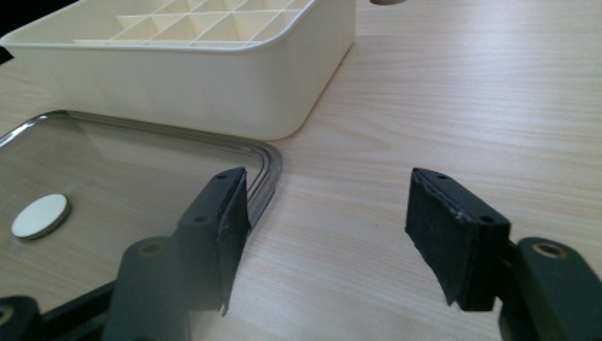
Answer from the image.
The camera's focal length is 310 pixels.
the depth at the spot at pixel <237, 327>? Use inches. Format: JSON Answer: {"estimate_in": 5.6}
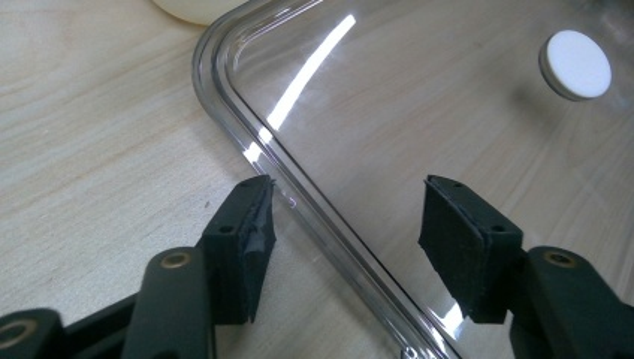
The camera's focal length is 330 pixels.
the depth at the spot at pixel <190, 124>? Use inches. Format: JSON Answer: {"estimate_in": 4.7}
